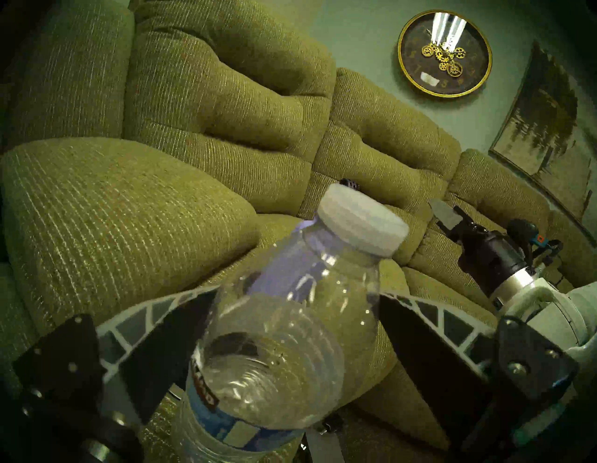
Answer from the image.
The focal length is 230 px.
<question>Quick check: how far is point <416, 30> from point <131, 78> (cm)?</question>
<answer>162.0</answer>
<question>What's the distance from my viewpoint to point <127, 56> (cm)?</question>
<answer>42.2</answer>
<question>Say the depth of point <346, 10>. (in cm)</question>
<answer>130.8</answer>
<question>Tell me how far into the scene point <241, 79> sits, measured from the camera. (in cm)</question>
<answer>59.0</answer>
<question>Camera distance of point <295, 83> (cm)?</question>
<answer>74.3</answer>
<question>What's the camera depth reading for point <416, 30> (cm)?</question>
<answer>116.5</answer>
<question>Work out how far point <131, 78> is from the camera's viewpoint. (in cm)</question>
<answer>44.3</answer>
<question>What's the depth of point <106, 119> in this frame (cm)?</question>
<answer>42.6</answer>
